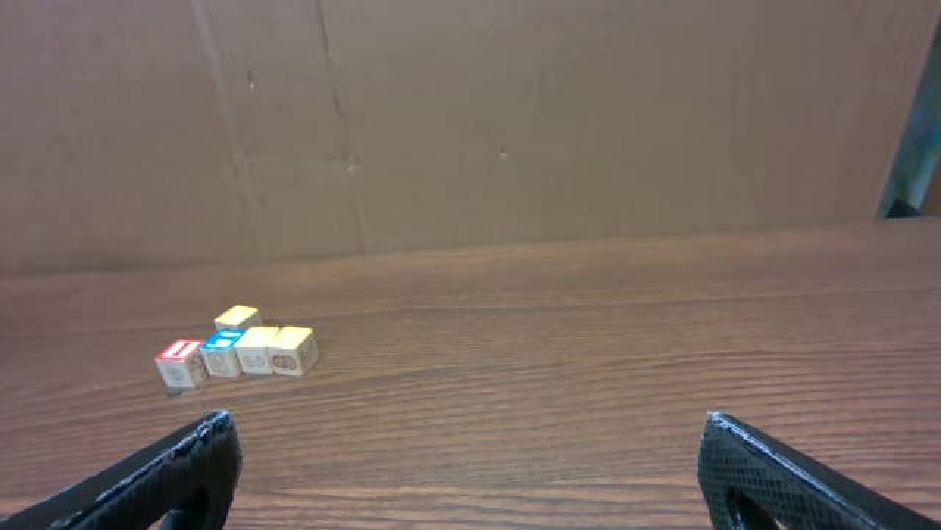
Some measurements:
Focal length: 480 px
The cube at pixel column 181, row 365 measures 35mm across.
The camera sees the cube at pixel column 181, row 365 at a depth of 406mm.
